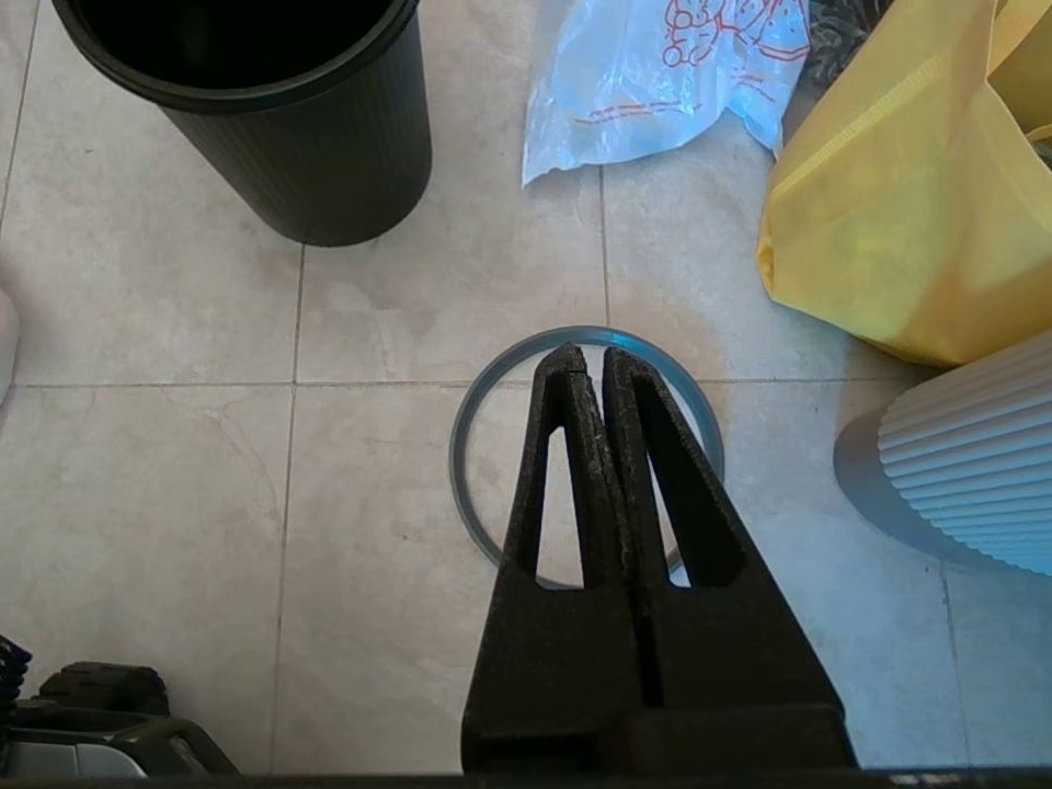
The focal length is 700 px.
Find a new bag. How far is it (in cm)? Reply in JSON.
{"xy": [650, 77], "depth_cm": 66.7}
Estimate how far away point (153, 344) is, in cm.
68.0
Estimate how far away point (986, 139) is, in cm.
39.9
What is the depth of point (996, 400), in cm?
43.2
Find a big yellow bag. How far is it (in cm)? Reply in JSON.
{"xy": [891, 219], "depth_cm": 54.8}
